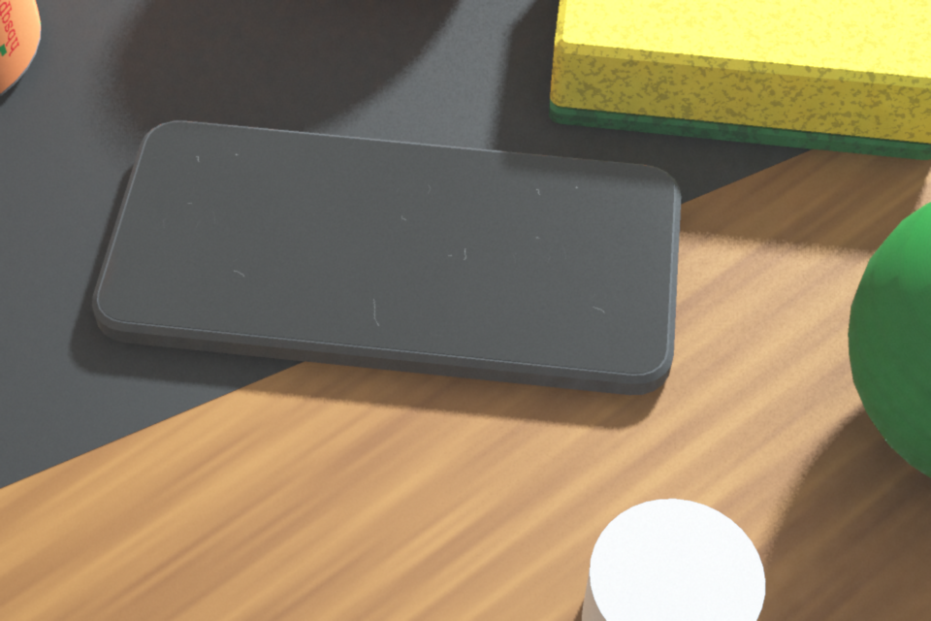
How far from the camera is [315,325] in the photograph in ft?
1.257

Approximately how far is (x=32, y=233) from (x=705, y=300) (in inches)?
6.91

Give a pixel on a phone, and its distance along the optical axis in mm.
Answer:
(396,257), 395 mm

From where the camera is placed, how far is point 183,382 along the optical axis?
1.255 feet

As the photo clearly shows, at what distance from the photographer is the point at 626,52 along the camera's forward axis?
1.341ft

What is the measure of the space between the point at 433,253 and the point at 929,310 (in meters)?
0.127

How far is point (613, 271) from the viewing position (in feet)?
1.292

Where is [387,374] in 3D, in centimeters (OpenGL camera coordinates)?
(-1.9, -1.6, -38.5)

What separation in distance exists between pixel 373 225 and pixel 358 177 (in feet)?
0.055

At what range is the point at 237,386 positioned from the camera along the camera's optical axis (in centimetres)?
38.2

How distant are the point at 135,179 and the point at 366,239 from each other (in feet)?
0.210

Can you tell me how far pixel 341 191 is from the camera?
40.8 centimetres

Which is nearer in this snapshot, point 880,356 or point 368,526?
point 880,356

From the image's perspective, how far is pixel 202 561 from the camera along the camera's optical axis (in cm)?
35.5

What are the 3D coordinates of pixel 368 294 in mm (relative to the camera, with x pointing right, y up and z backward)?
(-24, 4, -389)

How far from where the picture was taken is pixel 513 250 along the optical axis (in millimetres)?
397

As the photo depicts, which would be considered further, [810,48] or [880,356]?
[810,48]

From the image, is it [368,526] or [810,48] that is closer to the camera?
[368,526]
